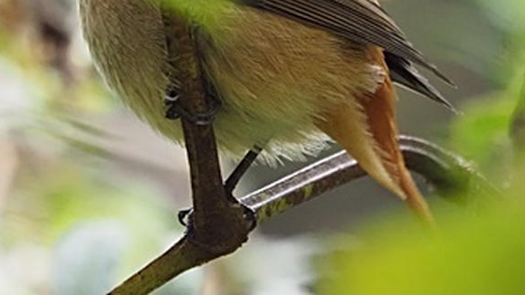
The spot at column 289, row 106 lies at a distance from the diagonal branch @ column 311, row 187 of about 5 centimeters.
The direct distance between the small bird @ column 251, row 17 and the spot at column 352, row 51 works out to 3 centimeters.
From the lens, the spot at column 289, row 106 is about 44 centimeters away.
